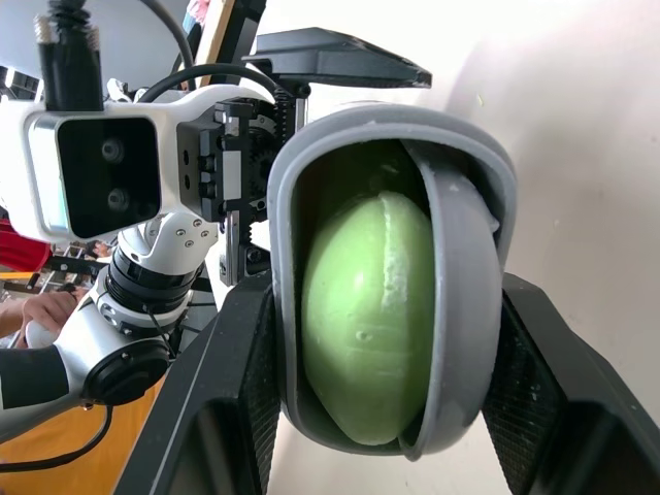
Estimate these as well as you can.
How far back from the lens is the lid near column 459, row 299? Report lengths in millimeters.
57 millimeters

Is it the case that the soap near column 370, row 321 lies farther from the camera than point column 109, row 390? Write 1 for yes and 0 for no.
0

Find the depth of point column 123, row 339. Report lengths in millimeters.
291 millimeters

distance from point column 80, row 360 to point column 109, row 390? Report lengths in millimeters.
30 millimeters

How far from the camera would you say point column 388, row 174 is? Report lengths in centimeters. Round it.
7 centimeters

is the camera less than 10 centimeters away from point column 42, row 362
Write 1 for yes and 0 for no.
0

